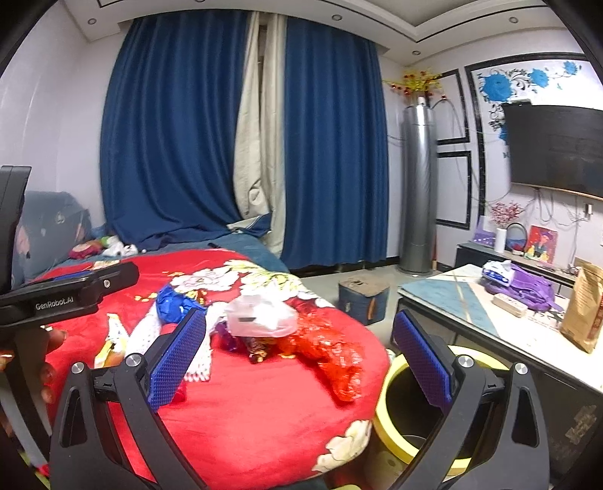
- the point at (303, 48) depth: 5.3 feet
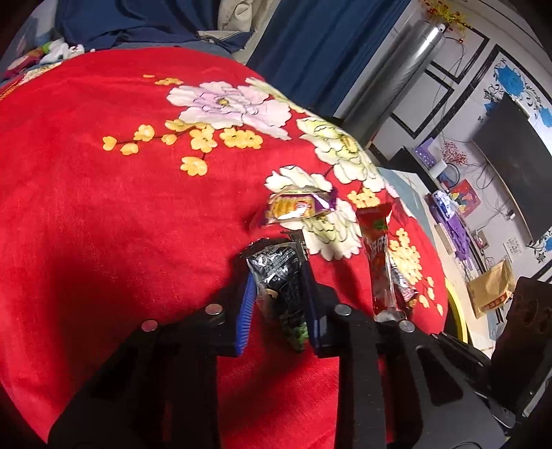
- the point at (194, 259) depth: 0.4 feet
